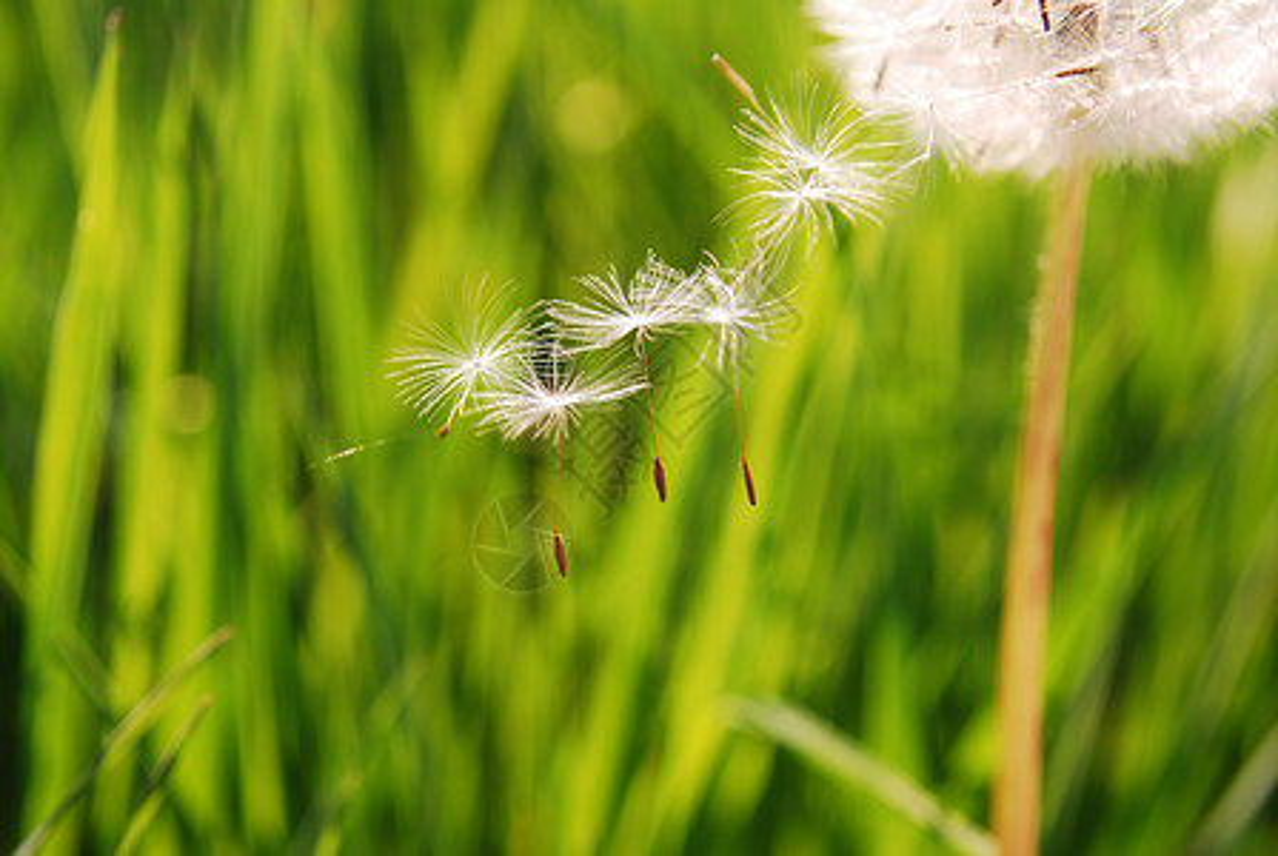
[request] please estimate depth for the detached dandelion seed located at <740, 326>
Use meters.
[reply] around 0.138 m
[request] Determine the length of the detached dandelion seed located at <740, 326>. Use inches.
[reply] around 0.6 in
